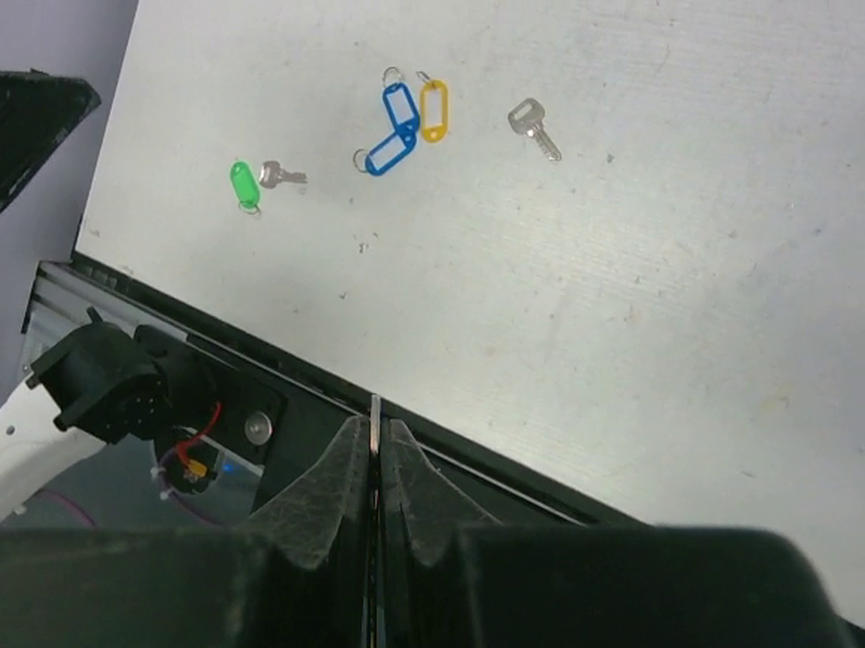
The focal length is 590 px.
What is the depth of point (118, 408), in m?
0.44
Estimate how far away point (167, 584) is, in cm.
3.1
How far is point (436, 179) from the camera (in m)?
0.46
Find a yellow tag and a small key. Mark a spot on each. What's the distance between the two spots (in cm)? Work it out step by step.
Yellow tag: pixel (433, 100), depth ≈ 46.0 cm
Small key: pixel (526, 118), depth ≈ 42.6 cm
Difference in the image plane ≈ 7.0 cm
Depth difference = 46.0 − 42.6 = 3.4 cm
Straight-line distance = √(difference in the image plane² + depth difference²) = √(7.0² + 3.4²) = 7.8 cm
